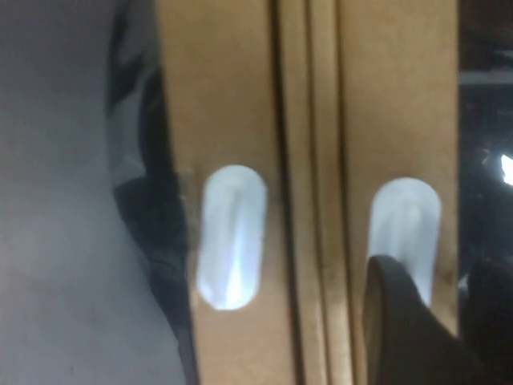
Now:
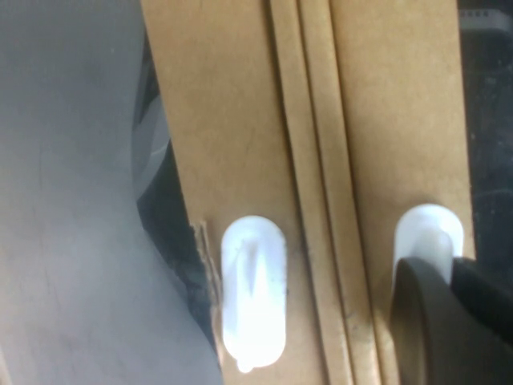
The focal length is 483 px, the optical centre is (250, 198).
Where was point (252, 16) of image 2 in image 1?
out of view
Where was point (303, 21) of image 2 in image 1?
out of view
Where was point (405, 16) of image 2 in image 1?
out of view
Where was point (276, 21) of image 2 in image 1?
out of view
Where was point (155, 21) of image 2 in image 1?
out of view
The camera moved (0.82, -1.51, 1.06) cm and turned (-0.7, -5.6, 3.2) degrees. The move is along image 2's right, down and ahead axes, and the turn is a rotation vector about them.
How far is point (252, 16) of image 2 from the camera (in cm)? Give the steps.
Match in image 1: out of view, so can't triangulate
Estimated depth ≈ 11.6 cm
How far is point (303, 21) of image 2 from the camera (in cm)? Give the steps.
Match in image 1: out of view, so can't triangulate
Estimated depth ≈ 11.5 cm
